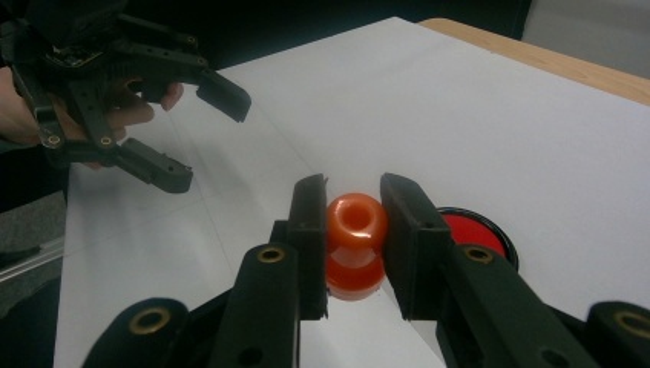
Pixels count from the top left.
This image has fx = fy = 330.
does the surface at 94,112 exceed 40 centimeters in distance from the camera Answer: nope
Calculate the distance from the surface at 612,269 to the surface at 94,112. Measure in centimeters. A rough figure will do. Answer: roughly 31 centimeters
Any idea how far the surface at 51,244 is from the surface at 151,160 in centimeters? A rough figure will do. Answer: roughly 144 centimeters
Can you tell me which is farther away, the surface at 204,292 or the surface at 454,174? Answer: the surface at 454,174
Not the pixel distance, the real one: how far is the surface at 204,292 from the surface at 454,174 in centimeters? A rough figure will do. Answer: roughly 21 centimeters
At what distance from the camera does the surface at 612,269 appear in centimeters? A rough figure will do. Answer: roughly 20 centimeters
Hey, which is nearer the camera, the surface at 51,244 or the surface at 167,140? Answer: the surface at 167,140
